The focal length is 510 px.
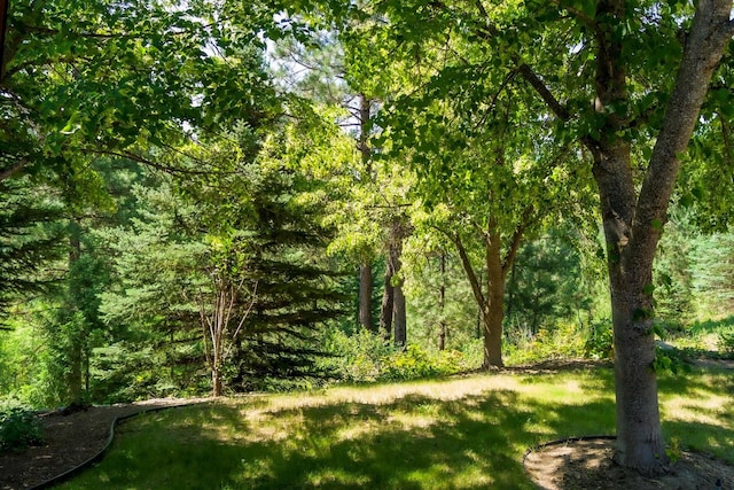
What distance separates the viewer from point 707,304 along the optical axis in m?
29.2

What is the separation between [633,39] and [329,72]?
1315 cm

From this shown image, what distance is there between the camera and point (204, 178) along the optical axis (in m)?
7.93

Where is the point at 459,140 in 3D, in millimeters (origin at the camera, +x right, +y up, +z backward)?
(1010, 1141, -5613)

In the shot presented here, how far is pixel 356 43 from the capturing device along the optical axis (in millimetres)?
6395

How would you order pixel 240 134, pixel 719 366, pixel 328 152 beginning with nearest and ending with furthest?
pixel 328 152 → pixel 719 366 → pixel 240 134

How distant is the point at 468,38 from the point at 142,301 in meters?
9.91

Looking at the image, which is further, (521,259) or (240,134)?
(521,259)

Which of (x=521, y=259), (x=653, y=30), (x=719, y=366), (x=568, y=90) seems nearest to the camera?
(x=653, y=30)

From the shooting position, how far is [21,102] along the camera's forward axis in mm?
6520

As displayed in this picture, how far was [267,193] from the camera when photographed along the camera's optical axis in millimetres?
11820

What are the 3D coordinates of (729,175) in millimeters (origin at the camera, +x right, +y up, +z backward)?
(3624, 699, -5125)

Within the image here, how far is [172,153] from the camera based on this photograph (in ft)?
26.1

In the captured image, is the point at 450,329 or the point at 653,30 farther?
the point at 450,329

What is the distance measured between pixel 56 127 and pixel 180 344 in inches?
386

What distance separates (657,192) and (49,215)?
11.9 m

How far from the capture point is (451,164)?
6.07 meters

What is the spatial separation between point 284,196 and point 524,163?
5.75 meters

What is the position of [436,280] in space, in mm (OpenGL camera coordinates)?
(3557, -1823, -26312)

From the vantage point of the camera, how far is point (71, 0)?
424cm

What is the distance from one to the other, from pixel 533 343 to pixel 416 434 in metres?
9.20

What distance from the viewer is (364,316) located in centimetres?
1778

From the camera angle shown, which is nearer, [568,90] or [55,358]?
[568,90]
